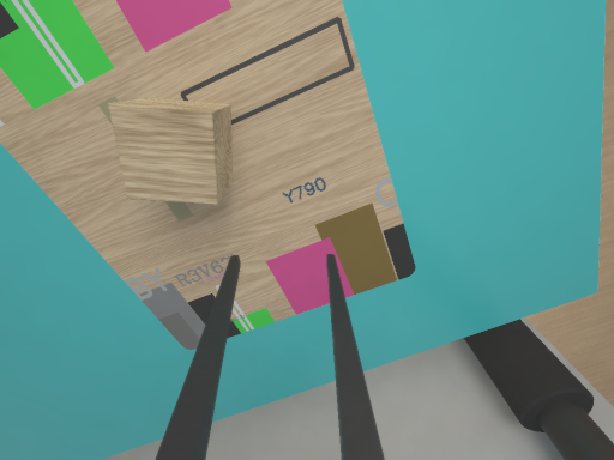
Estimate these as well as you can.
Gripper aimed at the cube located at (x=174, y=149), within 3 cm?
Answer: no
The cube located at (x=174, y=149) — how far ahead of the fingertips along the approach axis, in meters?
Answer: 0.067
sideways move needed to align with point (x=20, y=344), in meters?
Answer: left 0.281
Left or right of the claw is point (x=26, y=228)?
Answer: left
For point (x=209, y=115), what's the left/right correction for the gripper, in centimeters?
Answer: left 4.1
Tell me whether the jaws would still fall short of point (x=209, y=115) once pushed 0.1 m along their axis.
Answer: no
